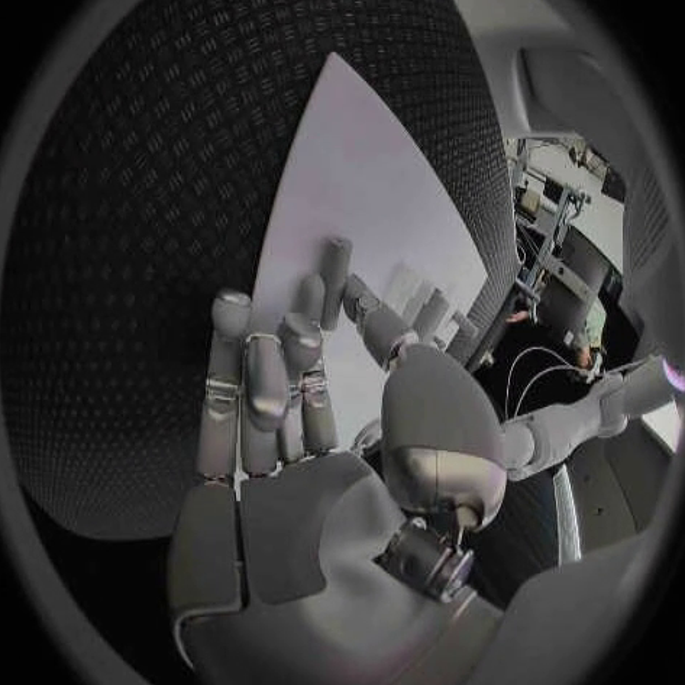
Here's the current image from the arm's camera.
From the look of it, pixel (239,226) is 8.4 centimeters from the camera.
Pixel (280,188) and the small grey peg at (332,281) sit about 5.3 centimeters from each other.
The range from the camera to the small grey peg at (332,281) is 11.7 centimeters.
The 3D distance between pixel (490,177) and pixel (239,226) comes to 27.7 centimeters.
The distance from the camera to pixel (412,142) comes out to 10.0 centimeters.
From the lens, pixel (490,177) is about 16.6 centimeters away.
Of pixel (409,225) and pixel (280,188), the more distant from the viewpoint is pixel (409,225).
